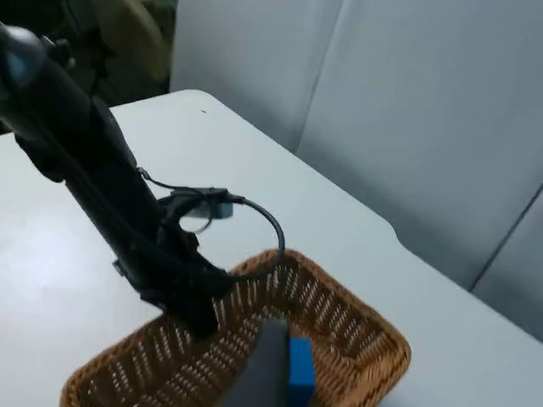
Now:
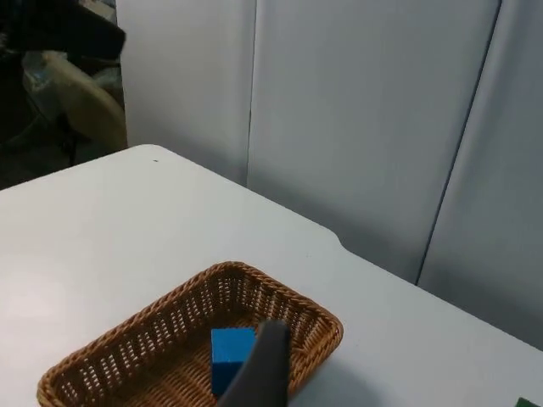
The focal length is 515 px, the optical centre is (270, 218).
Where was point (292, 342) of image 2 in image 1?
[345, 349]
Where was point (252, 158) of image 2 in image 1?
[308, 124]
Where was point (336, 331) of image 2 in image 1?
[403, 354]
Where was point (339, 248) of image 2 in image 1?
[397, 244]
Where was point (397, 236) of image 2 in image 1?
[460, 236]
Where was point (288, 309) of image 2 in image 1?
[344, 313]
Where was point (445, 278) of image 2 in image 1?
[504, 289]
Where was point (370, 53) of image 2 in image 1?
[473, 34]
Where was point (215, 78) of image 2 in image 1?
[281, 30]
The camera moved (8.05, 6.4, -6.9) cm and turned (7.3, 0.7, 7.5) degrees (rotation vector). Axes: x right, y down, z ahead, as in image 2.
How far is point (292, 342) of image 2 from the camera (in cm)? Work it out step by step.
Same point in image 1: (345, 349)
Lens distortion: small
Corrected for the turn = (345, 349) rotated by (-7.3, -0.7, -7.5) degrees = (363, 410)
Parallax in x = 363 - 292 = 71 px
Pixels from centre = 363 - 270 = 93 px
Depth = (focal length · move right - pixels from centre · move ahead) / parallax = (515 · 8.05 - 93 · (-6.9)) / 71 = (4145.75 - (-641.7)) / 71 = 4787.45 / 71 = 67.4 cm
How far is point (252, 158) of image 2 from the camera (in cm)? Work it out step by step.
Same point in image 1: (308, 124)
Lens distortion: small
Corrected for the turn = (308, 124) rotated by (-7.3, -0.7, -7.5) degrees = (293, 187)
Parallax in x = 293 - 252 = 41 px
Pixels from centre = 293 - 270 = 23 px
Depth = (focal length · move right - pixels from centre · move ahead) / parallax = (515 · 8.05 - 23 · (-6.9)) / 41 = (4145.75 - (-158.7)) / 41 = 4304.45 / 41 = 105.0 cm
